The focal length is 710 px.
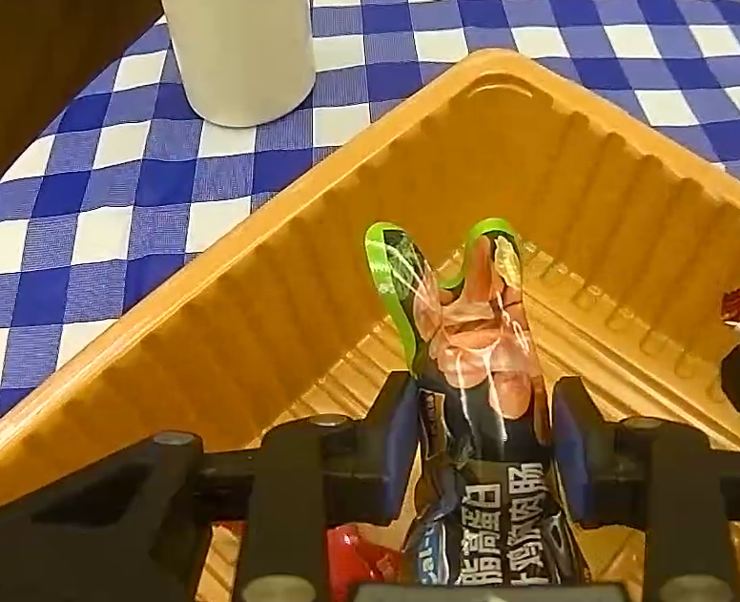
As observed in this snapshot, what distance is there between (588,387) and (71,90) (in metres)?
1.549

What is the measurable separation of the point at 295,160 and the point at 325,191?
0.100 metres

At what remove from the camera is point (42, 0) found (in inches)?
67.46

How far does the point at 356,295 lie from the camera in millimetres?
257

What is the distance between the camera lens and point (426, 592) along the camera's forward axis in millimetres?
65

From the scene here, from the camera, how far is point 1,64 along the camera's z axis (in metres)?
1.570

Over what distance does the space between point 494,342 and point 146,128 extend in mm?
248

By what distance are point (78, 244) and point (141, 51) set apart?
13.4 centimetres

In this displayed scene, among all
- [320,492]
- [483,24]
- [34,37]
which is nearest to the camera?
[320,492]

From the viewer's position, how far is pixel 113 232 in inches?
11.86

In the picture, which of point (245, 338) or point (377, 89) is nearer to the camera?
point (245, 338)

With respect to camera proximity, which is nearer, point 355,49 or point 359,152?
point 359,152

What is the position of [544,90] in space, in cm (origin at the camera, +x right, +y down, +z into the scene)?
(6.3, -7.8, 24.9)

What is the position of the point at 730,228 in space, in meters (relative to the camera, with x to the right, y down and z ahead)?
(0.123, -0.023, 0.221)

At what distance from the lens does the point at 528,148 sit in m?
0.264

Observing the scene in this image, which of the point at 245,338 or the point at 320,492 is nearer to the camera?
the point at 320,492

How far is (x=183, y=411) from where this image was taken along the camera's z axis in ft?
0.728

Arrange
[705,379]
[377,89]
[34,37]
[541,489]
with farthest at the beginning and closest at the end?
[34,37] > [377,89] > [705,379] > [541,489]

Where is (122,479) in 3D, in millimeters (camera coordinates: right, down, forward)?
(-34, 24, 91)

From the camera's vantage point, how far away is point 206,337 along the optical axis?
21.6 cm

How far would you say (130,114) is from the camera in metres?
0.341

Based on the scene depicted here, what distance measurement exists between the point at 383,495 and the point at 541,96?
19.0 centimetres

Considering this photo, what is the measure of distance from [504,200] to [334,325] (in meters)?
0.089
